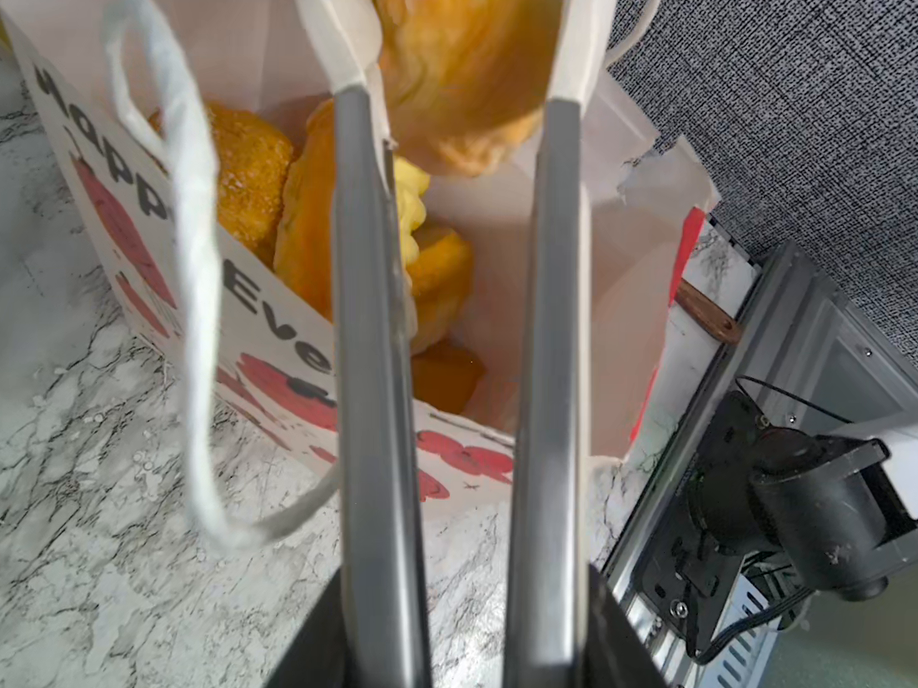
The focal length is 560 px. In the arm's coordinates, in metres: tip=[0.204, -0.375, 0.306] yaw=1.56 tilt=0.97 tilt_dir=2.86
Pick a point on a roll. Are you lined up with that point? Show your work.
Roll: pixel (461, 22)
Spot straight below the gripper: (279, 568)
Error right in the image ≈ -0.010 m (as if seen from straight overhead; perspective puts the point's pixel right of the landing spot)
Error up in the image ≈ 0.094 m
Image right, in the arm's axes = (cos(yaw), sin(yaw)) = (cos(1.56), sin(1.56)) = (0.011, 1.000)
Image up, in the arm's axes = (-sin(yaw), cos(yaw)) = (-1.000, 0.011)
Move = error right × image right + error up × image up = -0.010 × (0.011, 1.000) + 0.094 × (-1.000, 0.011) = (-0.094, -0.009) m
Target = tip + move = (0.204, -0.375) + (-0.094, -0.009) = (0.110, -0.384) m
Distance to move = √((-0.094)² + (-0.009)²) = 0.094 m
Lined up (within 0.02 m)? 0.094 ≥ 0.02, so no
